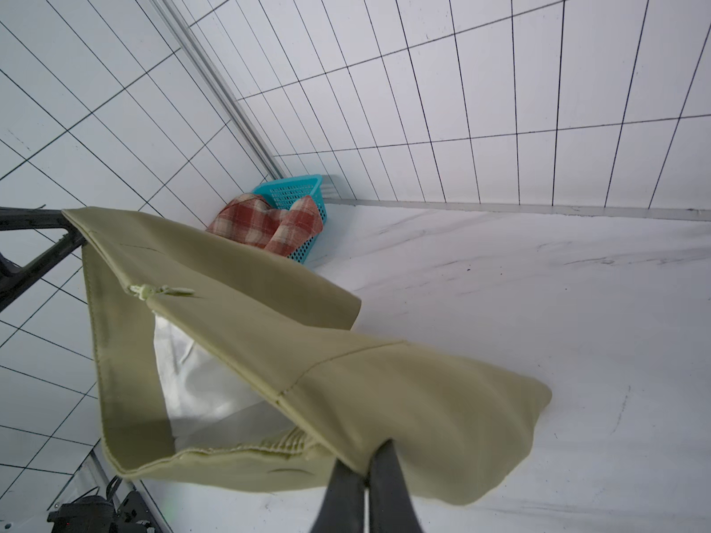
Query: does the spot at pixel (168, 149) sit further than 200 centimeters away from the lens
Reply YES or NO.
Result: NO
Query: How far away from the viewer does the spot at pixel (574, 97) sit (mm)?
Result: 410 millimeters
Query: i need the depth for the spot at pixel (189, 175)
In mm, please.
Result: 752 millimeters
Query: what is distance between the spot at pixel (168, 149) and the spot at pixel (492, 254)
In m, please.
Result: 0.745 meters
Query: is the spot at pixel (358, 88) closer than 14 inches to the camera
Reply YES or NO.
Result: NO
